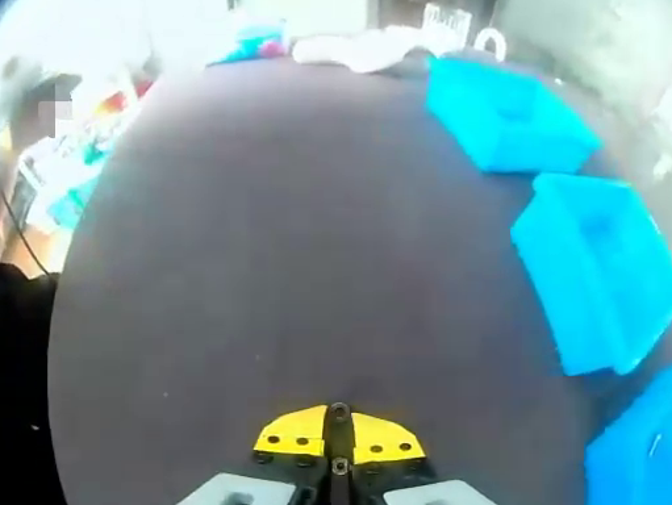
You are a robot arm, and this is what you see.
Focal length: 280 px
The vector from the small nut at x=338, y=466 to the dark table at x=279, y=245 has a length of 120 mm.
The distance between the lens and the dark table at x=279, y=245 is 159 mm.
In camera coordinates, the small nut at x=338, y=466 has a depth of 96 mm.
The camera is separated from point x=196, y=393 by 115 mm.
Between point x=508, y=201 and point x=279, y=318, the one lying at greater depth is point x=508, y=201.
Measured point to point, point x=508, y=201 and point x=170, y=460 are 276 mm apart.
